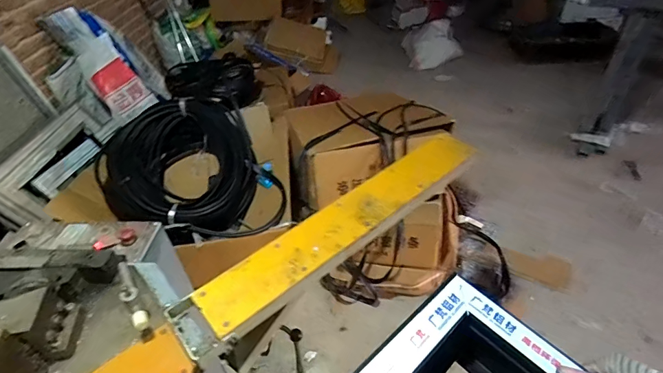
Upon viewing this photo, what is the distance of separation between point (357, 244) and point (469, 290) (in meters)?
0.326

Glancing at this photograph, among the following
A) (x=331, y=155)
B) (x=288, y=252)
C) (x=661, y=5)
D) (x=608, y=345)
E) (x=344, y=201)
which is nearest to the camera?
(x=288, y=252)

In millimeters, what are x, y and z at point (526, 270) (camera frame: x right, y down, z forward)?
(974, 417, 1964)

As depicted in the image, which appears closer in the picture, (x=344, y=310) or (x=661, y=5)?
(x=344, y=310)

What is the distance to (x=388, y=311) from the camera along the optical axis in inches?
71.60

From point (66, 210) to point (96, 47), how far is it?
0.952 m

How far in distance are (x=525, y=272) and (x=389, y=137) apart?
1.053 m

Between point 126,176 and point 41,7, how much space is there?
4.065 ft

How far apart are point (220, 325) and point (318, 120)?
44.39 inches

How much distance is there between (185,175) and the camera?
1850 mm

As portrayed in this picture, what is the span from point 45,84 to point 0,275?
175.4 cm

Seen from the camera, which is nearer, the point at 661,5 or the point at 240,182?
the point at 240,182

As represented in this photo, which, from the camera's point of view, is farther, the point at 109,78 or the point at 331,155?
the point at 109,78

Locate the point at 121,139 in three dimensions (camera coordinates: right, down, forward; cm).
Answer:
(-88.5, -19.8, 165.6)

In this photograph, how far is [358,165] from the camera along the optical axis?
4.842ft

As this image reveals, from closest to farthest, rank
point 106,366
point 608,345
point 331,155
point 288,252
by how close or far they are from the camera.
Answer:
point 106,366, point 288,252, point 331,155, point 608,345

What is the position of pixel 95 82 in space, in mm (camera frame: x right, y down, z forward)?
(-1265, -560, 2111)

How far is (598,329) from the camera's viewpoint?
5.385 feet

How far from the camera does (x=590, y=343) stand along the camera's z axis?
1.619 metres

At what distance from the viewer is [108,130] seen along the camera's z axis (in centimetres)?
209.1

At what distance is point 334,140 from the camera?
1447mm

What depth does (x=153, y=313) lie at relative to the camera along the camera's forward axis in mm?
732

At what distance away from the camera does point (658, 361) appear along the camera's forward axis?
1568mm
